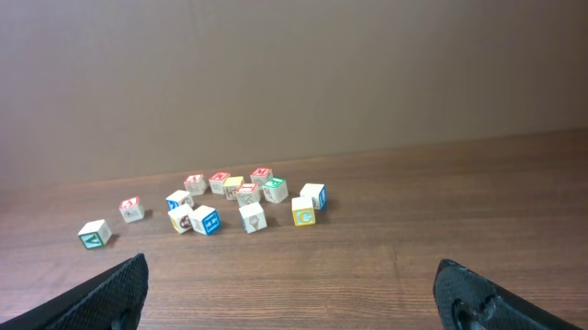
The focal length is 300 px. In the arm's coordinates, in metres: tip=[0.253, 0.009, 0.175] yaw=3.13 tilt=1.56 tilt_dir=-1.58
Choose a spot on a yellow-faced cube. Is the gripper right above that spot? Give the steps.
Yellow-faced cube: pixel (303, 210)
Where the gripper would land: below the image
Error right in the image ≈ -0.009 m
Error up in the image ≈ 0.282 m
Image right, in the arm's axes = (cos(yaw), sin(yaw)) = (cos(3.13), sin(3.13)) = (-1.000, 0.012)
Image up, in the arm's axes = (-sin(yaw), cos(yaw)) = (-0.012, -1.000)
Move = error right × image right + error up × image up = -0.009 × (-1.000, 0.012) + 0.282 × (-0.012, -1.000) = (0.006, -0.282) m
New position = tip + move = (0.253, 0.009) + (0.006, -0.282) = (0.259, -0.273) m
Length of the move = √(0.006² + (-0.282)²) = 0.282 m
Lined up (within 0.02 m)? 0.282 ≥ 0.02, so no
